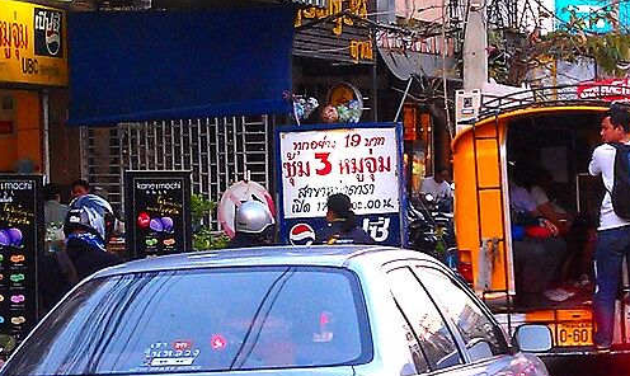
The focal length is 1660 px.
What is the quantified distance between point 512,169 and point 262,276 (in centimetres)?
936

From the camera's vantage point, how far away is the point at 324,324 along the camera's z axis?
19.7 feet

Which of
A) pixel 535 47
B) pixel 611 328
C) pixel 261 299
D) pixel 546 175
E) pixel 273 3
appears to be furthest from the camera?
pixel 535 47

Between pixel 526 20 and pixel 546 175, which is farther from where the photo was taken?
pixel 526 20

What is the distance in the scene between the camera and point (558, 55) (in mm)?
29504

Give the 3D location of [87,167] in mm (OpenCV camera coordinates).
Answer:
(-2808, -259, 20403)

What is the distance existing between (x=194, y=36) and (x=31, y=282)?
208 inches

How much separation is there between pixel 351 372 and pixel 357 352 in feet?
0.66

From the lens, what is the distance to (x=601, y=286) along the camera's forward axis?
1327 cm

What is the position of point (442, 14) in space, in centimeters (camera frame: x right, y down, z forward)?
(235, -319, 3079)

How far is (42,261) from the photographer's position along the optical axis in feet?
47.8

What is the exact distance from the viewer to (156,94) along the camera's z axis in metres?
19.1

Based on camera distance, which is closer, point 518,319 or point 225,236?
point 518,319

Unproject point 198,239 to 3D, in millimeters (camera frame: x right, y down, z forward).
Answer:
(-1325, 587, 18925)

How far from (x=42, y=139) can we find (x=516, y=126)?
6.42 m

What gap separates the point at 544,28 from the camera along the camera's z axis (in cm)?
4005

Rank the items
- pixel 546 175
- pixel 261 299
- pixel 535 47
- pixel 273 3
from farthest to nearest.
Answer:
pixel 535 47 → pixel 273 3 → pixel 546 175 → pixel 261 299

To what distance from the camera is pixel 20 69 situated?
59.3ft

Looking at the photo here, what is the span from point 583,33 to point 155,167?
36.1 ft

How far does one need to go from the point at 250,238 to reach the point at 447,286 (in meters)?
6.58

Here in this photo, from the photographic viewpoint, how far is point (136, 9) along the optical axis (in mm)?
19429

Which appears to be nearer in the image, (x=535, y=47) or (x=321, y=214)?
(x=321, y=214)

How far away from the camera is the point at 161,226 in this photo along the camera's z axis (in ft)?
52.3
